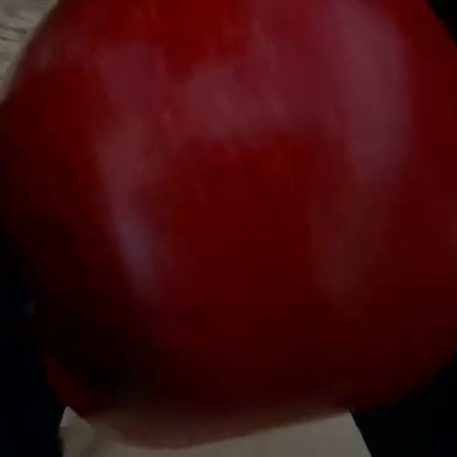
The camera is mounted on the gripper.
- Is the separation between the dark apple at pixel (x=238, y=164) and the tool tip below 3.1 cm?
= no
